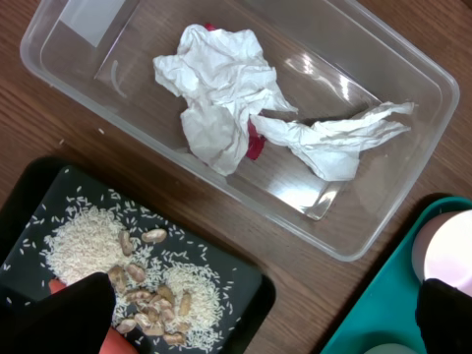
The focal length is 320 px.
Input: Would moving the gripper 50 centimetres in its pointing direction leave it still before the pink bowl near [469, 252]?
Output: nope
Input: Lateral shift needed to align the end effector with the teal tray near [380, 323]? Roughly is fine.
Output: 14 centimetres to the right, roughly.
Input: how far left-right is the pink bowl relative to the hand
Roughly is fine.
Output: About 24 centimetres to the right, I think.
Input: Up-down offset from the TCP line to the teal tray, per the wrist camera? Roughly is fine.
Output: Target offset 25 centimetres down.
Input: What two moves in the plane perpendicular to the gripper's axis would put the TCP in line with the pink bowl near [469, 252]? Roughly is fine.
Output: Move the gripper 24 centimetres to the right and 18 centimetres down.
